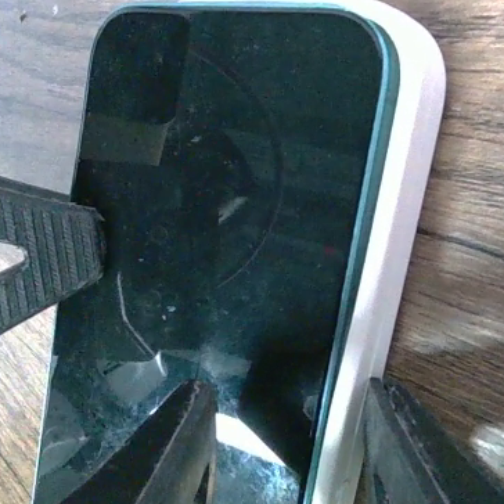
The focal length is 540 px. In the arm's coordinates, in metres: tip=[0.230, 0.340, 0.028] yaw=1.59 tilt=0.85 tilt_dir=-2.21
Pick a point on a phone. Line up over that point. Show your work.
Phone: at (261, 129)
Going straight down, the gripper lands at: (290, 413)
Offset right in the picture ≈ -0.002 m
Offset up in the picture ≈ 0.050 m
Picture right, in the arm's axes = (cos(yaw), sin(yaw)) = (cos(1.59), sin(1.59)) = (-0.019, 1.000)
Picture up, in the arm's axes = (-sin(yaw), cos(yaw)) = (-1.000, -0.019)
Move = offset right × picture right + offset up × picture up = -0.002 × (-0.019, 1.000) + 0.050 × (-1.000, -0.019) = (-0.050, -0.003) m
Goal = tip + move = (0.230, 0.340) + (-0.050, -0.003) = (0.180, 0.337) m
Distance to move = √((-0.050)² + (-0.003)²) = 0.050 m
Lined up before the move (within 0.02 m)? 0.050 ≥ 0.02, so no
